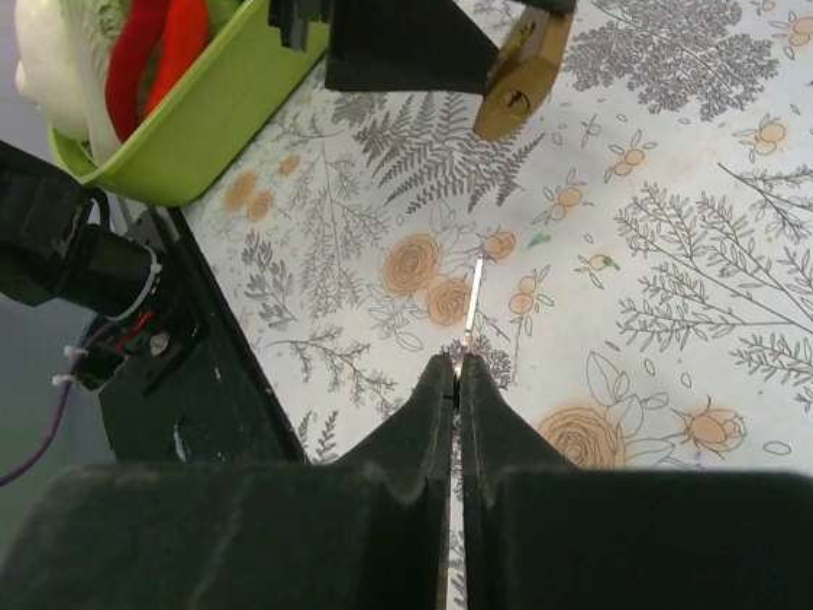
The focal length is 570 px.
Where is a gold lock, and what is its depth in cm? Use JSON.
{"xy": [523, 73], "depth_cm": 19.2}
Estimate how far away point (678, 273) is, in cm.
24.4
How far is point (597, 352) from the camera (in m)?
0.249
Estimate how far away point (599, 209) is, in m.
0.278
